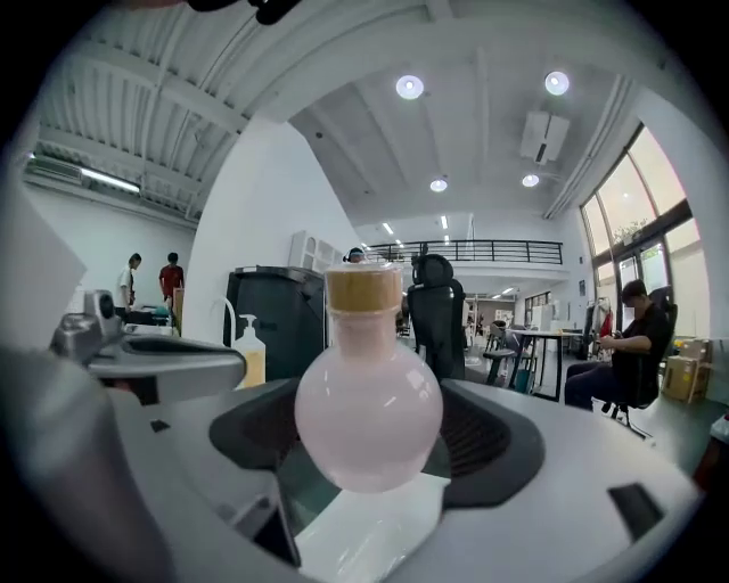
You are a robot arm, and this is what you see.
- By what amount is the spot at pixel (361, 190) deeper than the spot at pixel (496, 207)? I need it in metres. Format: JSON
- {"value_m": 1.62}
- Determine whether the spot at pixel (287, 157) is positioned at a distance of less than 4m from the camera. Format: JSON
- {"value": true}
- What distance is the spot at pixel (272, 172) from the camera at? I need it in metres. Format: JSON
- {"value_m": 1.86}
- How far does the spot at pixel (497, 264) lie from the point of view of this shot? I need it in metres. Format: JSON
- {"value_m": 4.64}
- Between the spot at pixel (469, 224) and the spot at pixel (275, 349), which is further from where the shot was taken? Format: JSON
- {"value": "spot at pixel (469, 224)"}
